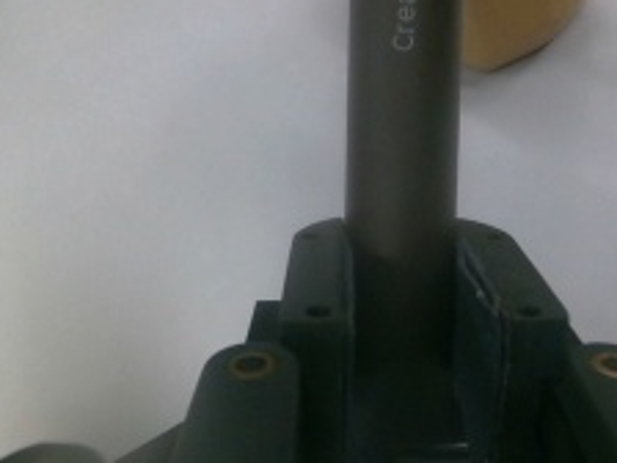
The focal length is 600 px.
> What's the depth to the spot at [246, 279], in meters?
0.208 m
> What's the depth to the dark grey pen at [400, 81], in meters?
0.077 m
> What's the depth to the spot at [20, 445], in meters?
0.207 m
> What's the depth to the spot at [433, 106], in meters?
0.078 m
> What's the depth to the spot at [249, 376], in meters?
0.069 m
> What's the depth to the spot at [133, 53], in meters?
0.268 m
